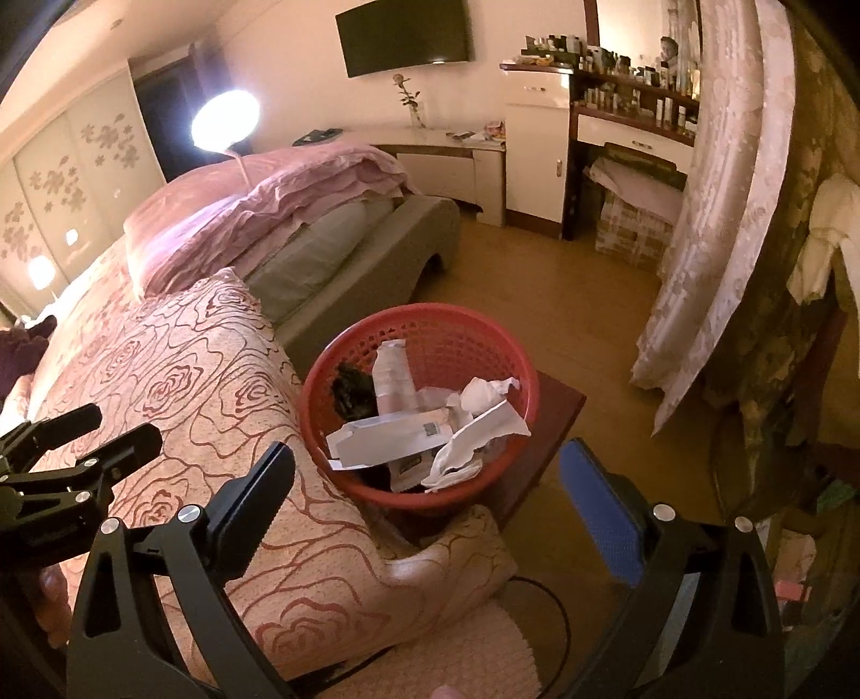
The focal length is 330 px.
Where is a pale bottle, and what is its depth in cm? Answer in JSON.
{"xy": [395, 377], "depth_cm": 31.4}
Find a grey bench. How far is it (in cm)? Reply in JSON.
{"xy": [377, 242], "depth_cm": 97.2}
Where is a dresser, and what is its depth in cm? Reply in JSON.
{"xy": [538, 156], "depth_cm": 113.4}
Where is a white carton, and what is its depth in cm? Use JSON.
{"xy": [393, 436], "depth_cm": 24.6}
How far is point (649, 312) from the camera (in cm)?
101.1
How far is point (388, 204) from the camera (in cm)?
104.9
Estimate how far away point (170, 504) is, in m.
0.171
